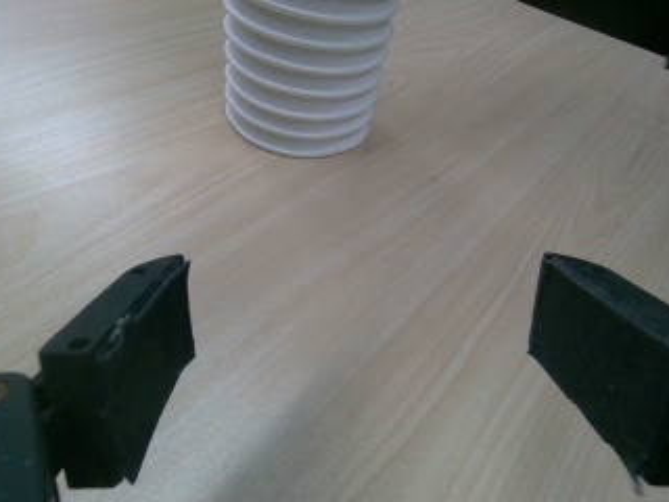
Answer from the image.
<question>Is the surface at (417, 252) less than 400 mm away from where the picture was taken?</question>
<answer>yes</answer>
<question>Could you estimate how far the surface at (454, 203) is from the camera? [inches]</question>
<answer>The camera is 9.7 in from the surface at (454, 203).</answer>
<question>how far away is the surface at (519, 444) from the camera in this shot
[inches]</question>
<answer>Its depth is about 6.3 in.</answer>
